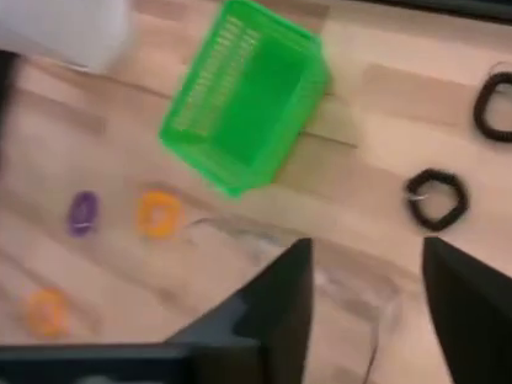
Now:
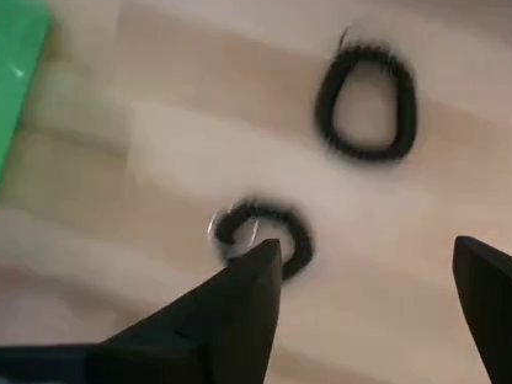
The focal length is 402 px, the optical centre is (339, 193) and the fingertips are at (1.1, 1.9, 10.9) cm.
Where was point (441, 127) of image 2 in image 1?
out of view
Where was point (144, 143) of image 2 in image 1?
[369, 139]
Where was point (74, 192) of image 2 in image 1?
[321, 172]
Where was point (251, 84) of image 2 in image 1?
[434, 102]
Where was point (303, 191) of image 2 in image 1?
[463, 164]
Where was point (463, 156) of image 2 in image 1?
out of view
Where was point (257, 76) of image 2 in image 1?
[438, 98]
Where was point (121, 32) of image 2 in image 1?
[364, 80]
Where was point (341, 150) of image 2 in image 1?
[490, 137]
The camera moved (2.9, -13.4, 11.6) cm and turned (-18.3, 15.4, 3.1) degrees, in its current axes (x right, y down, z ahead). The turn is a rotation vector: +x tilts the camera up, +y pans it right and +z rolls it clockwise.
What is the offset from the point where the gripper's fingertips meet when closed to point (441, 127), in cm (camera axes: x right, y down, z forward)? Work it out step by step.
Same point in image 1: out of view, so can't triangulate
Estimated depth ≈ 19.4 cm
Right of the camera = (x - centre x) * depth / focal length = (441 - 339) * 19.4 / 402 = 4.9 cm
Down from the camera = (y - centre y) * depth / focal length = (127 - 193) * 19.4 / 402 = -3.2 cm
Offset = (right, down, depth) - fingertips = (4.9, -3.2, 19.4) - (1.1, 1.9, 10.9) = (3.8, -5.1, 8.5) cm
Would closing now pinch that exact spot? no
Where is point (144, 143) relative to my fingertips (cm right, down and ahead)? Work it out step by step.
Same point in image 1: (369, 139)
Lens distortion: small
Without the rotation = (369, 139) rotated by (18.3, -15.4, -3.1) degrees = (249, -4)
Disparity in y = -4 - 143 = -147 px
Pixels from centre = -4 - 193 = -197 px
Depth = (focal length * move down - pixels from centre * move ahead) / disparity = (402 * (-13.4) - (-197) * 11.6) / (-147) = (-5386.8 - (-2285.2)) / (-147) = -3101.6 / (-147) = 21.1 cm
Right of the camera = (x - centre x) * depth / focal length = (144 - 339) * 21.1 / 402 = -10.2 cm
Down from the camera = (y - centre y) * depth / focal length = (143 - 193) * 21.1 / 402 = -2.6 cm
Offset = (right, down, depth) - fingertips = (-10.2, -2.6, 21.1) - (1.1, 1.9, 10.9) = (-11.3, -4.5, 10.2) cm
Would closing now pinch that exact spot? no
